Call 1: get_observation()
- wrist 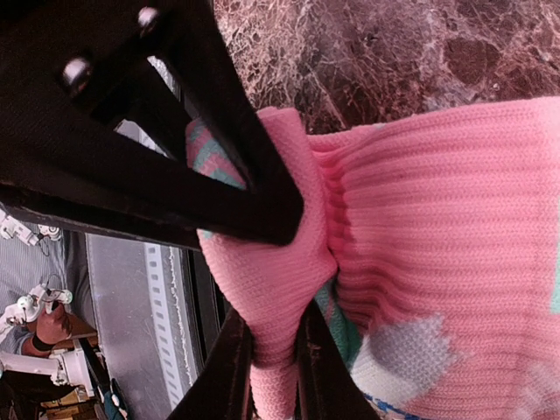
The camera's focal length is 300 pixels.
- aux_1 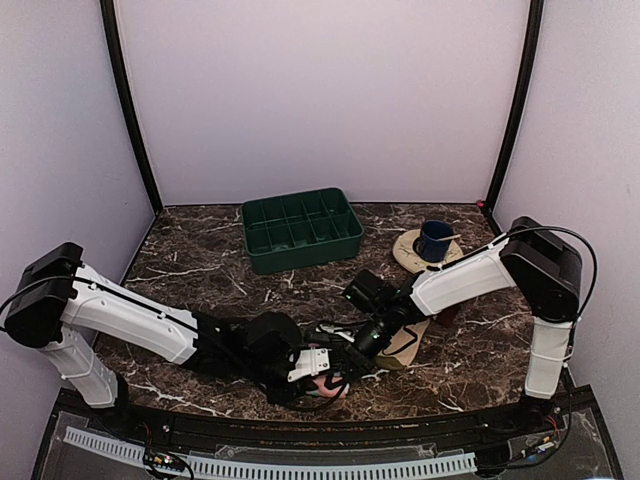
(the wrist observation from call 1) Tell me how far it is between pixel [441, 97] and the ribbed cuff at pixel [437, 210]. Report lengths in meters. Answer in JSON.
{"result_m": 0.040}
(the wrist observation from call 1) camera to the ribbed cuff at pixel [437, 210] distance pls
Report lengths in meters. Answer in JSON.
{"result_m": 0.060}
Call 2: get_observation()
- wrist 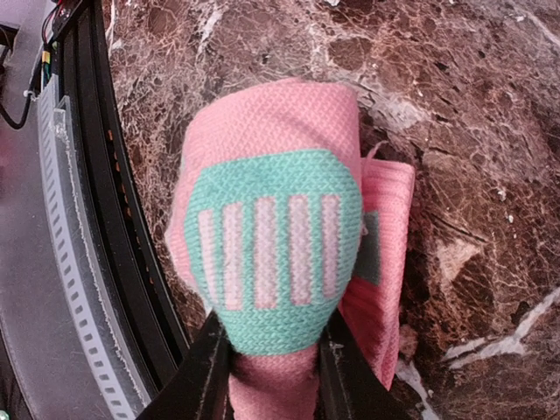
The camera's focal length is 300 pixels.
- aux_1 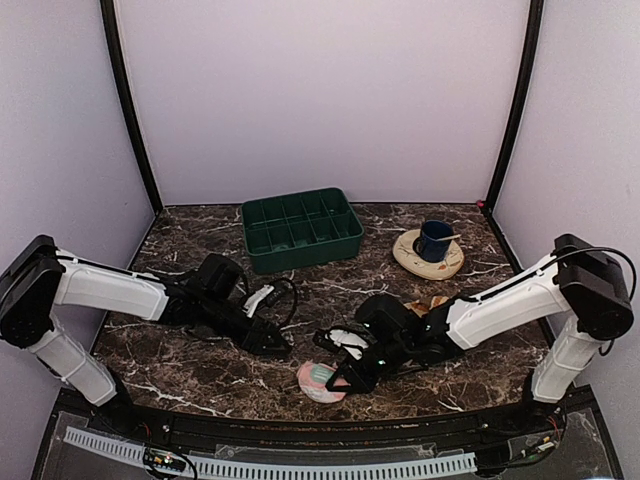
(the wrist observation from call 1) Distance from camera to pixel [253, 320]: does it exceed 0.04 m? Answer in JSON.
{"result": true}
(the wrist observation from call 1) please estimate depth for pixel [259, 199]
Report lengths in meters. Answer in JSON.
{"result_m": 0.069}
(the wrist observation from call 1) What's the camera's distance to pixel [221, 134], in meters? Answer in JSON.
{"result_m": 0.070}
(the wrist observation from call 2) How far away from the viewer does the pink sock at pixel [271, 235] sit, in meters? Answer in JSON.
{"result_m": 0.063}
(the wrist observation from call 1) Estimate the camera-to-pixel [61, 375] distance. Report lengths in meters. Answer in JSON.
{"result_m": 0.630}
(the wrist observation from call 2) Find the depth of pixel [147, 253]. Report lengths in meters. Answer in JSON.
{"result_m": 0.153}
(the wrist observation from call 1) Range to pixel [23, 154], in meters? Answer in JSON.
{"result_m": 0.030}
